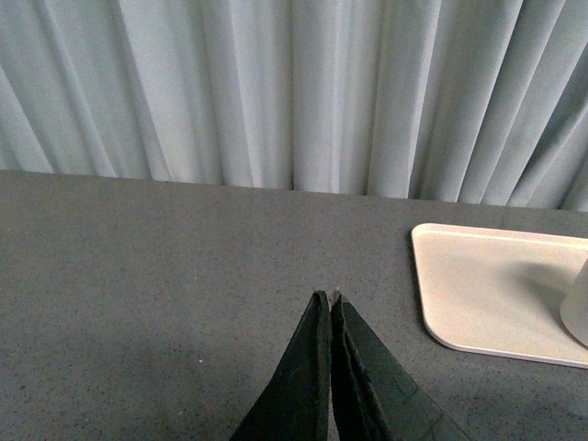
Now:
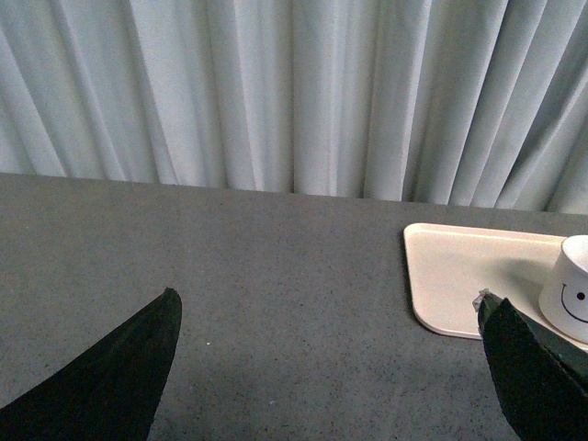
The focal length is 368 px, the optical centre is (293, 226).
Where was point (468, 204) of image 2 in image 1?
[478, 201]
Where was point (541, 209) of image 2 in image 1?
[556, 206]
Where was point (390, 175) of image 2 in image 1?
[397, 172]
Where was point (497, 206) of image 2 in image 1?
[510, 203]
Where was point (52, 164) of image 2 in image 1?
[38, 160]
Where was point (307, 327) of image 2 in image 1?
hidden
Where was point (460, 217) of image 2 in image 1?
[471, 216]
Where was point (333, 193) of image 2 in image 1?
[336, 189]
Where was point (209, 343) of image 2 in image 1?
[201, 360]
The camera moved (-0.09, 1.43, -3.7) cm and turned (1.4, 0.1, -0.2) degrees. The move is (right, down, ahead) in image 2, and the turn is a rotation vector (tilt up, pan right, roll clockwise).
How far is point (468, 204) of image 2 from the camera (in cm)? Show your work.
In image 1: (478, 201)
Lens distortion: small
Without the rotation = (478, 201) rotated by (-1.4, -0.1, 0.2) degrees = (477, 211)
Shift in x = 477 - 468 = 9 px, too small to triangulate
Depth by eye ≈ 65.3 cm
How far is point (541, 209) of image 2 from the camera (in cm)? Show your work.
In image 1: (556, 206)
Lens distortion: small
Without the rotation = (556, 206) rotated by (-1.4, -0.1, 0.2) degrees = (555, 216)
Shift in x = 555 - 541 = 14 px
Pixels from centre = 555 - 293 = 262 px
Depth = (focal length * move right - pixels from centre * move ahead) / shift = (368 * (-0.09) - 262 * (-3.7)) / 14 = (-33.12 - (-969.4)) / 14 = 936.28 / 14 = 66.9 cm
